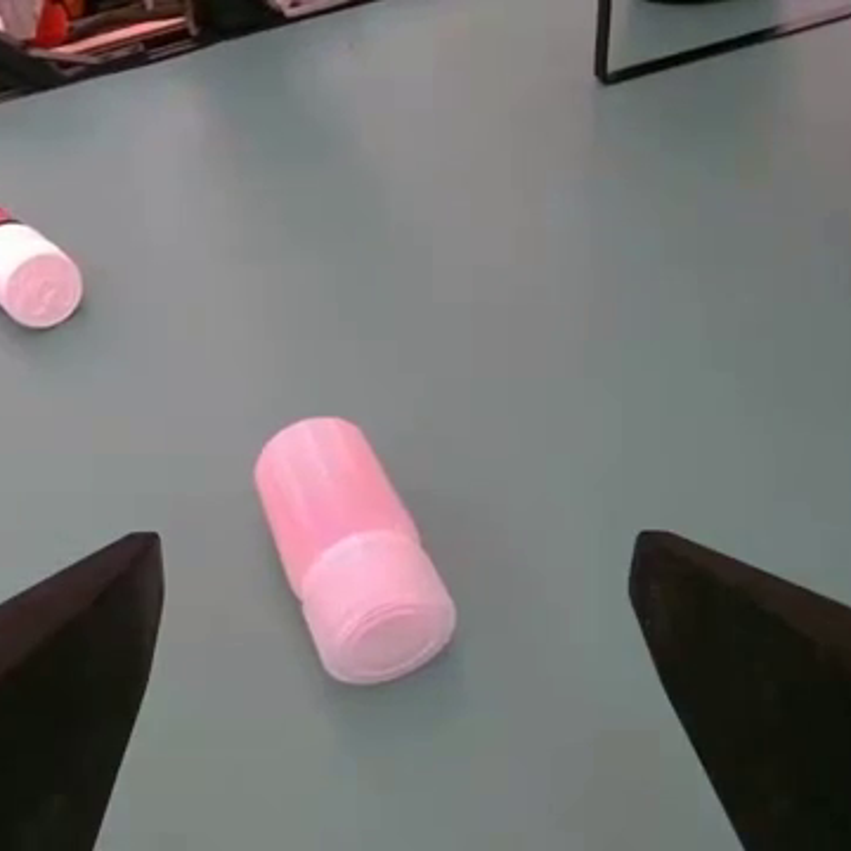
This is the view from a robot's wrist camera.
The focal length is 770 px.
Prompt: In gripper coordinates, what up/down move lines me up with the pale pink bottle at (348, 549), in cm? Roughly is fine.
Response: 3 down

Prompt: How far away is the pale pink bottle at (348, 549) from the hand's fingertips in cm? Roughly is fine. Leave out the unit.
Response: 6

